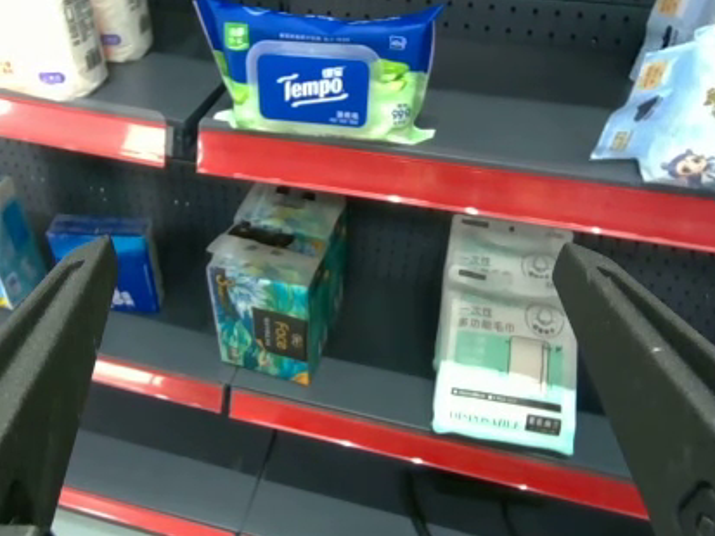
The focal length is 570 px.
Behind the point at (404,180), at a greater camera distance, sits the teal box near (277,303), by 18.1 cm.
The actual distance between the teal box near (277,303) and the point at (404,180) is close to 25.6 cm.
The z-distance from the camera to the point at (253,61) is 48.0 cm.
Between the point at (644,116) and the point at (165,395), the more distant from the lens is the point at (165,395).
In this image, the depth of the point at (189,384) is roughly 75.7 cm.
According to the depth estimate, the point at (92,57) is 53.1 cm from the camera.
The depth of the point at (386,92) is 48.4 cm.
